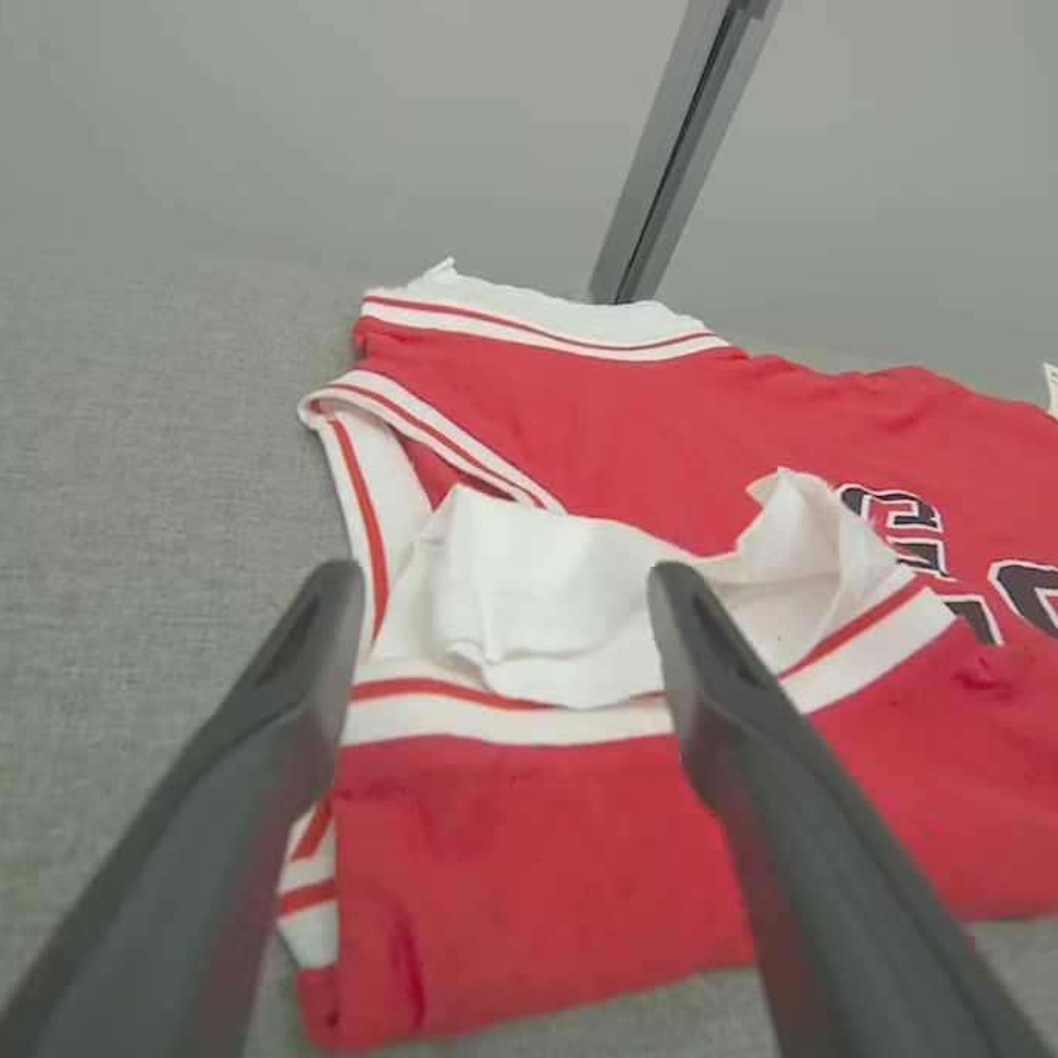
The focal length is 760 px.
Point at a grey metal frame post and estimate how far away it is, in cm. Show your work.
Location: (658, 197)
Endpoints: (642, 132), (712, 161)
Apparent span = sqrt((712 - 642)^2 + (161 - 132)^2) = 76 px
Real span ≈ 6.1 cm
Distance = focal length * real span / apparent span = 760 * 6.1 / 76 = 61.0 cm
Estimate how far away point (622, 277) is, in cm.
65.3
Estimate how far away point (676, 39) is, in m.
0.523
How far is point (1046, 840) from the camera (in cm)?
17.2
